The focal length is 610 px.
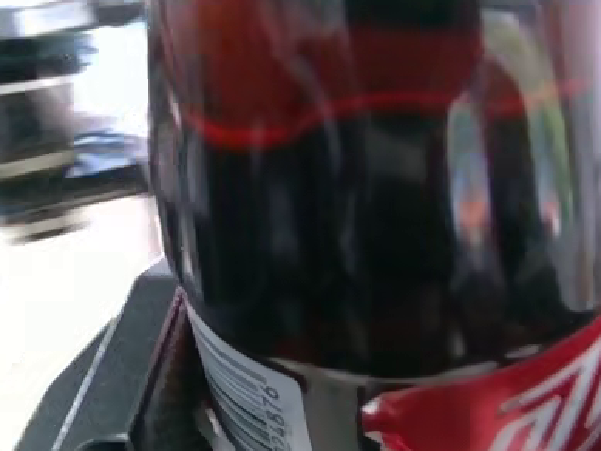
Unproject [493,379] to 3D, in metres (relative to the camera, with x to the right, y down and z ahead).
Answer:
(0.017, 0.014, 0.054)

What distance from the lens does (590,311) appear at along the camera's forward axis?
56 millimetres

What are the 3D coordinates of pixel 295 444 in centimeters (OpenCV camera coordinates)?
(0.0, 2.2, 6.0)

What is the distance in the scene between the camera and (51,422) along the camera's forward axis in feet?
0.198

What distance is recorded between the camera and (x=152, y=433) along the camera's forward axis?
0.202 feet

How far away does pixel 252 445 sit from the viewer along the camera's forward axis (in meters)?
0.064

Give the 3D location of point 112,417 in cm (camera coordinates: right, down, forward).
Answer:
(-1.8, 1.9, 6.0)

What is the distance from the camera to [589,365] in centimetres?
5.8

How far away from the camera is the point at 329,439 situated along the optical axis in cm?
5.8

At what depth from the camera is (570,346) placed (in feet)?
0.183

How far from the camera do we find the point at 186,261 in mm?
61

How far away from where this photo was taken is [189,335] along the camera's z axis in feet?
0.232
